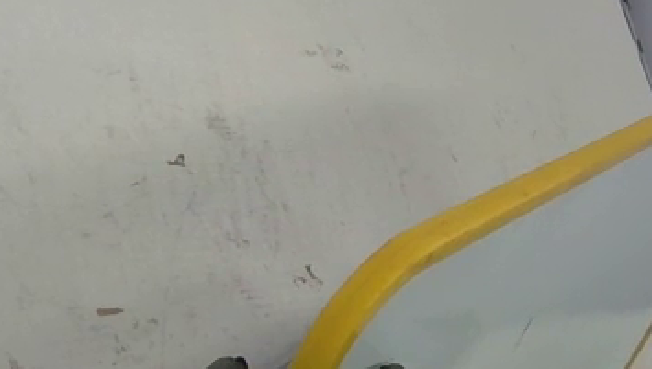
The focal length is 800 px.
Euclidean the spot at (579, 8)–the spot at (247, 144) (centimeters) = 52
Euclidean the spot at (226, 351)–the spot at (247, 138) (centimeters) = 13
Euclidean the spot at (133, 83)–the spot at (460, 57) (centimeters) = 31
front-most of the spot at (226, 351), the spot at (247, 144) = spot at (226, 351)
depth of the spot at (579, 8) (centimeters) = 83
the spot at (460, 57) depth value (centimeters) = 64
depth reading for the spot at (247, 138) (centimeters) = 45
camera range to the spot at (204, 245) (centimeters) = 40
